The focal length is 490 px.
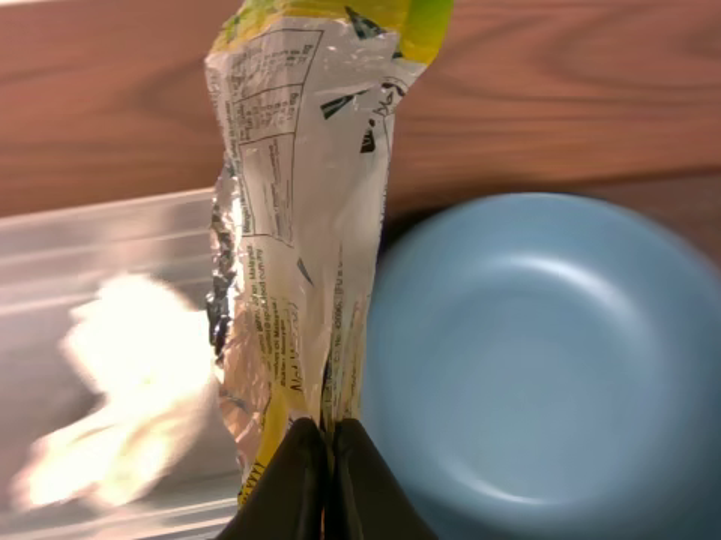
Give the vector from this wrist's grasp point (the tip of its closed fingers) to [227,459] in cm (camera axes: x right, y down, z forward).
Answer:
(-6.3, 6.8, 16.1)

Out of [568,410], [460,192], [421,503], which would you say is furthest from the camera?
[460,192]

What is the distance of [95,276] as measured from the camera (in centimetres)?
28.4

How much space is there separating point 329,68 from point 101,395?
248 mm

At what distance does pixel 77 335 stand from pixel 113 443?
0.068 metres

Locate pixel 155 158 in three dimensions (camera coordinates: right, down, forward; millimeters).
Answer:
(-138, -75, 317)

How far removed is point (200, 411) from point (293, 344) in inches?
7.45

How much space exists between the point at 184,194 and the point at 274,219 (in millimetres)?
238

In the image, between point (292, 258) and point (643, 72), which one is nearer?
point (292, 258)

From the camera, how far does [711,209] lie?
32.7cm

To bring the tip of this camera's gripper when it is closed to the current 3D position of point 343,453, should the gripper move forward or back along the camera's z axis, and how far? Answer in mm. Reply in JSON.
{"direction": "back", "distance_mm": 18}

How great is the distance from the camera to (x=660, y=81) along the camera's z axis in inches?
13.95

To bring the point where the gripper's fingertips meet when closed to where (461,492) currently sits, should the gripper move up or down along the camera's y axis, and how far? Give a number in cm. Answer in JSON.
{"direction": "down", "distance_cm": 8.7}

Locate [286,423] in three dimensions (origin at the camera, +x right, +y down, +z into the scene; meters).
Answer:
(-0.014, 0.030, 0.093)

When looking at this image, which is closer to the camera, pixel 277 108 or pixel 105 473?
pixel 277 108

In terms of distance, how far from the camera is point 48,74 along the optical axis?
332mm

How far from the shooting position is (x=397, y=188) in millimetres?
321

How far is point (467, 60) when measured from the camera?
0.351 m

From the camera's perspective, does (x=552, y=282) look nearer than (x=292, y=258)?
No

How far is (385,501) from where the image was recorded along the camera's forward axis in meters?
0.061

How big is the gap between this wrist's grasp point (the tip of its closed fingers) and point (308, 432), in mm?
13

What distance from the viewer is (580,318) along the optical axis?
11.81 inches

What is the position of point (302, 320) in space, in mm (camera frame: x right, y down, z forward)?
(-11, 10, 94)

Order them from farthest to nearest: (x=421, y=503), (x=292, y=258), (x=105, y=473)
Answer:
(x=421, y=503) → (x=105, y=473) → (x=292, y=258)

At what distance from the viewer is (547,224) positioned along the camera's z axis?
0.278 m

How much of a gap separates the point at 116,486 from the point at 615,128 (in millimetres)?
373

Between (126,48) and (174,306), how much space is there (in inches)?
8.17
